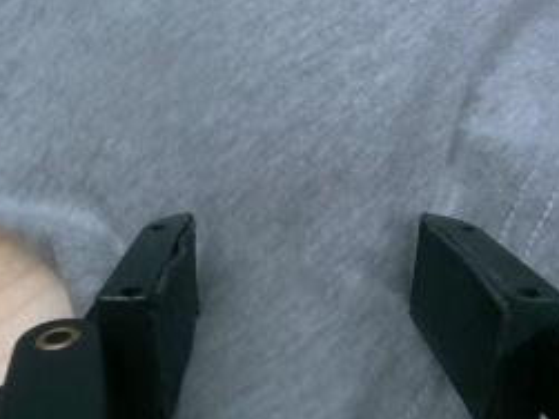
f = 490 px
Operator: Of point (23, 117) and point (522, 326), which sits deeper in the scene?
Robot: point (23, 117)
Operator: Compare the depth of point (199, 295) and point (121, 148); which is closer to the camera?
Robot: point (199, 295)
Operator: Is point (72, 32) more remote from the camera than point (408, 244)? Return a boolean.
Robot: true
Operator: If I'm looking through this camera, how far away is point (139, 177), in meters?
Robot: 0.108 metres
